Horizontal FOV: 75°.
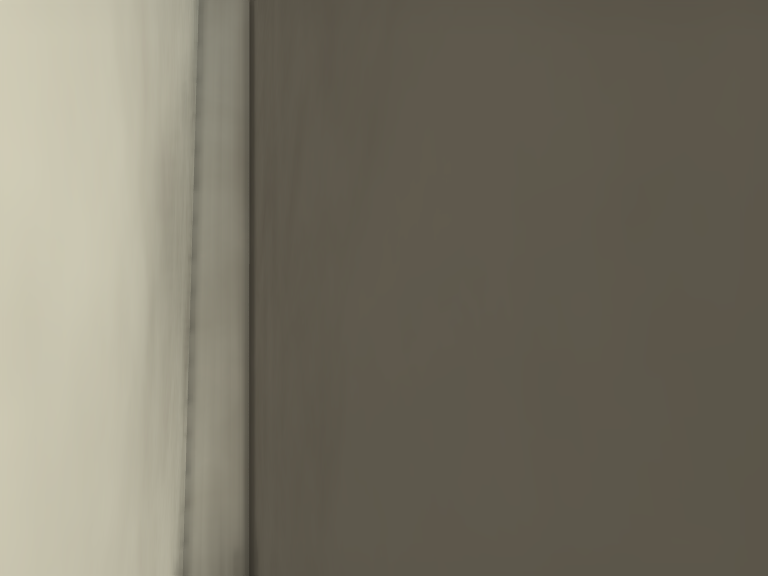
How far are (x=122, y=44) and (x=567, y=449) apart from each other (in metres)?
0.374

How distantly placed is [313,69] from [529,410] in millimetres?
746

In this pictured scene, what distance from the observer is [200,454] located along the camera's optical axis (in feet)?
5.915

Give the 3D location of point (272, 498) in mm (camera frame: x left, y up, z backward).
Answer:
(274, -517, -1221)

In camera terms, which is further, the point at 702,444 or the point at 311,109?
the point at 311,109

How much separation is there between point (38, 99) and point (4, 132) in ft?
0.120

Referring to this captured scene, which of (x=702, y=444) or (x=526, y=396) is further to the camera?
(x=526, y=396)

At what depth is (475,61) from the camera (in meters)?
0.325

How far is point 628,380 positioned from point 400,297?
0.256 meters

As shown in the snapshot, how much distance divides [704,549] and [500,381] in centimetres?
13.2

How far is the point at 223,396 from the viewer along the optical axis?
187.5 cm

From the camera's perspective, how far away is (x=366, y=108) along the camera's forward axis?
0.550 metres

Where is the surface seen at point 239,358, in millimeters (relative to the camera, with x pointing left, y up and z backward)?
(560, -273, -1926)

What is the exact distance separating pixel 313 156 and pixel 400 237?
436mm

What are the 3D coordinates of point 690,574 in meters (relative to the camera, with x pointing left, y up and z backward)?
(-0.108, -0.101, -0.176)

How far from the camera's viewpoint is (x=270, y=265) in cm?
135.2

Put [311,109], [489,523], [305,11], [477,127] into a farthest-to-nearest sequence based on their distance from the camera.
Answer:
[305,11] > [311,109] > [477,127] > [489,523]

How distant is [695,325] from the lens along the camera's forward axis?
0.176m

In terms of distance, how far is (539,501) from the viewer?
255 millimetres

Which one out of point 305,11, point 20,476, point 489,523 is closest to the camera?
point 20,476

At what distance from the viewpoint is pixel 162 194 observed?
2.160 feet

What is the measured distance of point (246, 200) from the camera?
2.084 metres

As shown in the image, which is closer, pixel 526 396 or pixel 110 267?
pixel 526 396
